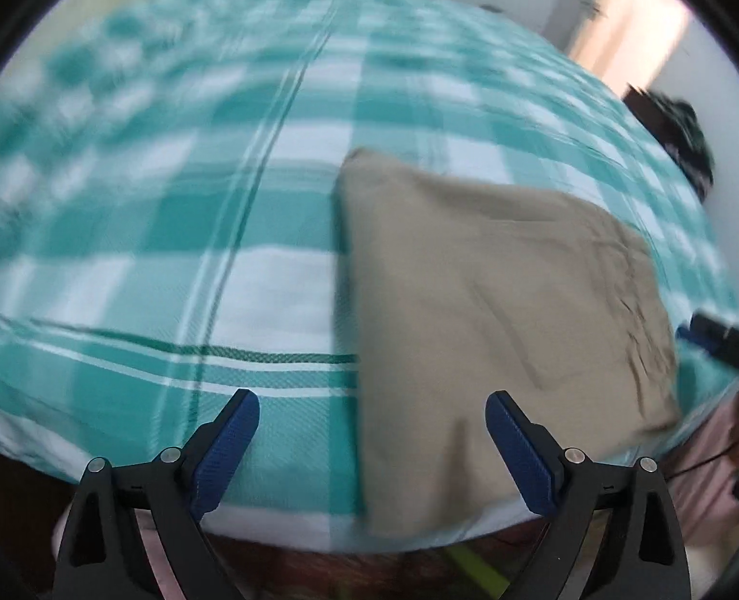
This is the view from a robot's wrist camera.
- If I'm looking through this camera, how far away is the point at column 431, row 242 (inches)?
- 7.1 inches.
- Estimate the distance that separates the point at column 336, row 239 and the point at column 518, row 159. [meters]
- 0.242 meters.
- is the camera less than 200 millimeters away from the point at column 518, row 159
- No.
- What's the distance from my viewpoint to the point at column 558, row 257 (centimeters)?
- 19.8 centimeters.
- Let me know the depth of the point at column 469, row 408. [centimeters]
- 13.9 centimeters.
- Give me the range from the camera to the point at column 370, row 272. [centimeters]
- 16.5 centimeters.
